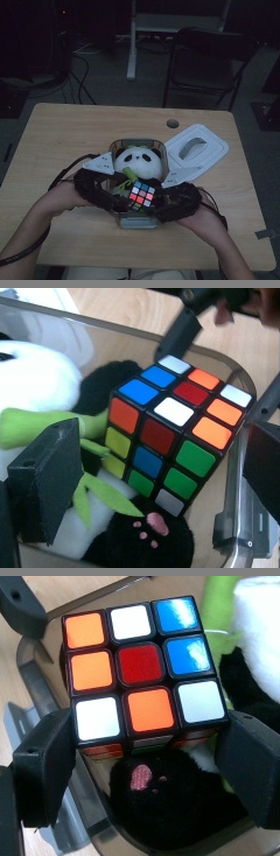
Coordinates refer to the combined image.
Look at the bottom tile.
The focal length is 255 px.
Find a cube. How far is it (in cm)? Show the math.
Position in the image: (139, 663)
Opposite edges: (68, 690), (213, 667)
Span in pixels = sqrt((213 - 68)^2 + (690 - 667)^2) = 147 px
Physical span ≈ 4.8 cm
Depth = focal length * physical span / span in pixels = 255 * 4.8 / 147 = 8.3 cm
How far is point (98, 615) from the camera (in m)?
0.086
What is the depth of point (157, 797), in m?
0.105
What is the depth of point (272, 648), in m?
0.135
